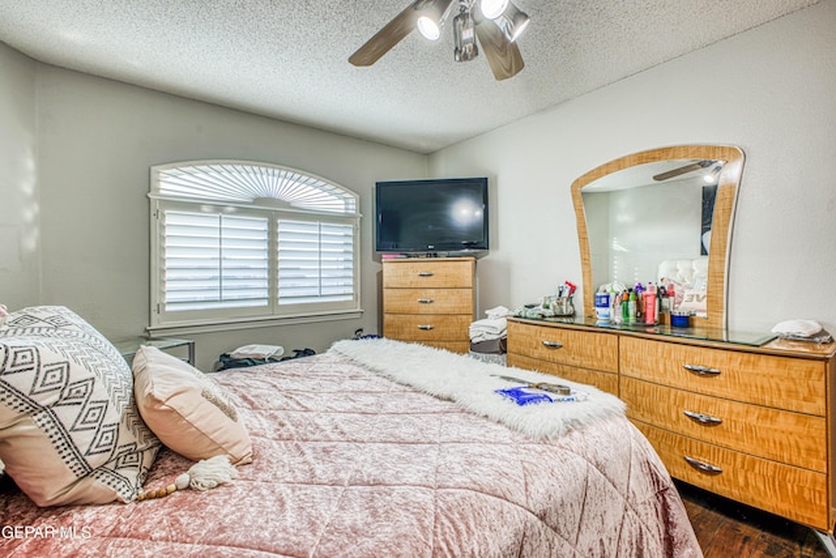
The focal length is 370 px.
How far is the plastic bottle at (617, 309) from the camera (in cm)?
247.5
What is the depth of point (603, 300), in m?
2.531
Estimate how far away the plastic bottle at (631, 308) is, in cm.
241.4
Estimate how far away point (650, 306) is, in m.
2.341
